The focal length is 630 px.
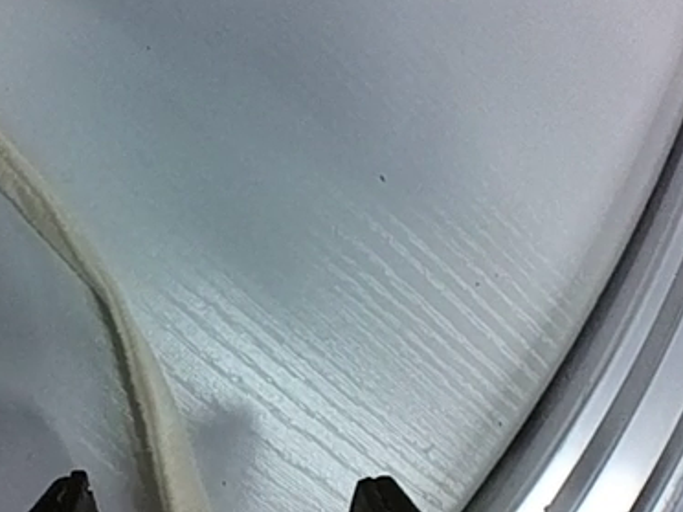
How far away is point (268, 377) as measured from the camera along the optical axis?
0.447 ft

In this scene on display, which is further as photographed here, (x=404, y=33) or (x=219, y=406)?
(x=404, y=33)

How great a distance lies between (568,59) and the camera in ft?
0.58

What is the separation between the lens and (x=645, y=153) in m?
0.19

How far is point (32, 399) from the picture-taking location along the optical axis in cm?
11.7

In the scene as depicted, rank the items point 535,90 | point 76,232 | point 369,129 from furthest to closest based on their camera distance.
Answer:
point 535,90
point 369,129
point 76,232

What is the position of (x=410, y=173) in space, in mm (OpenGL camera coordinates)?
(17, 20, -153)

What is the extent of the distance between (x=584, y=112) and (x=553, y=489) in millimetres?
107

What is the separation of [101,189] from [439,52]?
9.4cm

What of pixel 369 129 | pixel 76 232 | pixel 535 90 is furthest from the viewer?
pixel 535 90

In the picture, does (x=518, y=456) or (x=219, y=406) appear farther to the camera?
(x=518, y=456)

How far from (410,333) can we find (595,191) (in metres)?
0.07

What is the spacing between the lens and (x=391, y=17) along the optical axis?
0.15 meters

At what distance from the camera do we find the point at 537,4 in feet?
0.57

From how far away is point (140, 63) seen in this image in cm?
13.0

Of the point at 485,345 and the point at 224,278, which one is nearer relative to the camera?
the point at 224,278

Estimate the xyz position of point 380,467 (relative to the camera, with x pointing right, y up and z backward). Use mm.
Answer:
(11, -51, -145)

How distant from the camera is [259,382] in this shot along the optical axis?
0.14 metres

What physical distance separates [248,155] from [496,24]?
3.33 inches

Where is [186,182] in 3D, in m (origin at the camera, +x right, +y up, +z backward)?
(-0.034, 0.016, -0.132)

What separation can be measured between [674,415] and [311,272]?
12.3 centimetres

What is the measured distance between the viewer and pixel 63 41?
12.3 cm

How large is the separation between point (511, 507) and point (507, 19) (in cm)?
13.3
